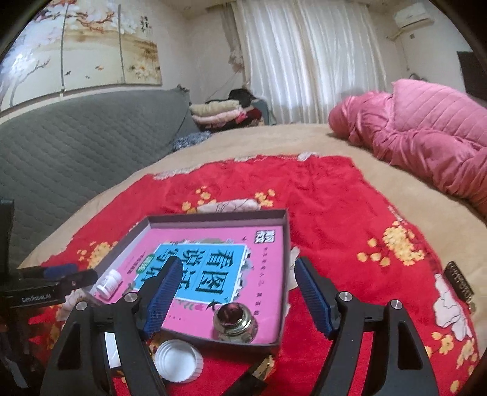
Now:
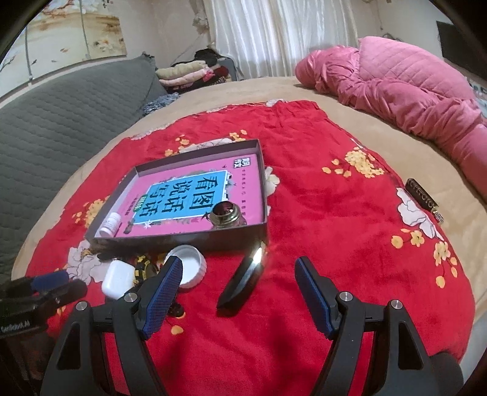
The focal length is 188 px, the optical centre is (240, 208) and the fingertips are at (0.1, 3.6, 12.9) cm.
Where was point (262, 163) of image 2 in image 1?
[288, 241]
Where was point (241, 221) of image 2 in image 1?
[251, 330]
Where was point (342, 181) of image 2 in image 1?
[379, 273]
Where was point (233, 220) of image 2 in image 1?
[240, 331]
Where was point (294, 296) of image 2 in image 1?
out of view
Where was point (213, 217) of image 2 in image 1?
[217, 322]
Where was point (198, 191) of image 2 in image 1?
[209, 268]
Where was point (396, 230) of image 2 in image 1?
[427, 336]
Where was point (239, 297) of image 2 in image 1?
out of view
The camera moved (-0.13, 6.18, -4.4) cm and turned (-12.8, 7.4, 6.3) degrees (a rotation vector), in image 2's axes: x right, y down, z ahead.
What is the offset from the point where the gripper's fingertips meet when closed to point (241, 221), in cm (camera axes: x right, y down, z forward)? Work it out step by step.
Same point in image 1: (251, 330)
Lens distortion: too large to triangulate
Depth by eye ≈ 21.6 cm
Right of the camera = (x - centre x) * depth / focal length = (241 - 240) * 21.6 / 188 = 0.1 cm
Down from the camera = (y - centre y) * depth / focal length = (221 - 208) * 21.6 / 188 = 1.5 cm
Offset = (right, down, depth) - fingertips = (0.1, 1.5, 21.6) - (0.1, 3.6, 12.9) = (0.0, -2.1, 8.7) cm
Between the fingers? no
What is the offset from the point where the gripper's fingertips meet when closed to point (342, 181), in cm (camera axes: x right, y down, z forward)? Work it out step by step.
Same point in image 1: (379, 273)
Lens distortion: too large to triangulate
Depth by eye ≈ 26.3 cm
Right of the camera ≈ 16.2 cm
Down from the camera ≈ -4.3 cm
Offset = (right, down, depth) - fingertips = (16.2, -4.3, 26.3) - (0.1, 3.6, 12.9) = (16.1, -7.9, 13.4) cm
Between the fingers? no
